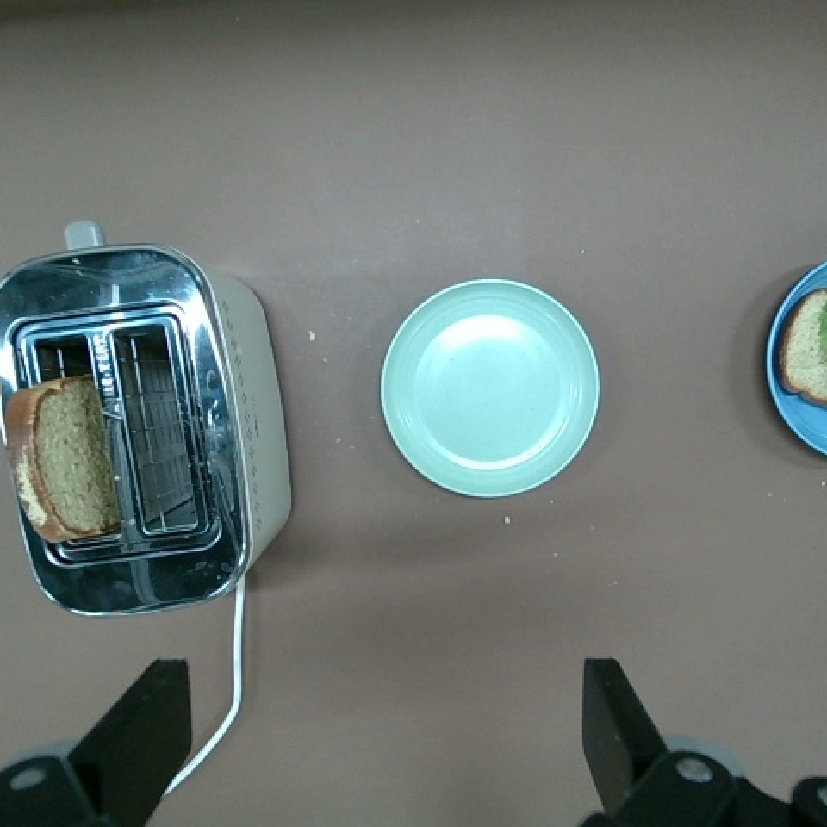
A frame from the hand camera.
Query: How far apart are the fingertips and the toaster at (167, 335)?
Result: 338mm
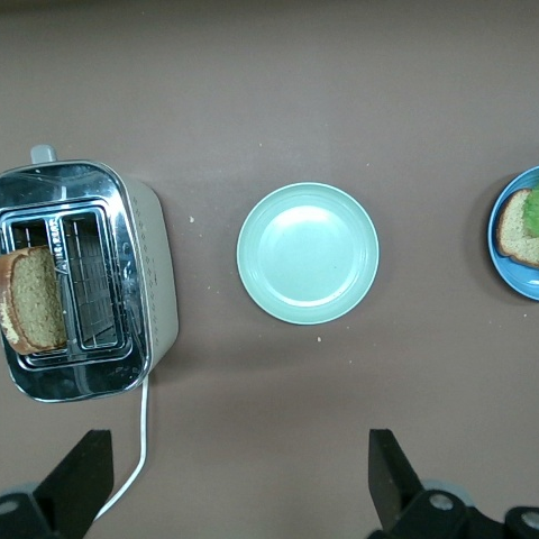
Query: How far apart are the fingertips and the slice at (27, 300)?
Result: 341mm
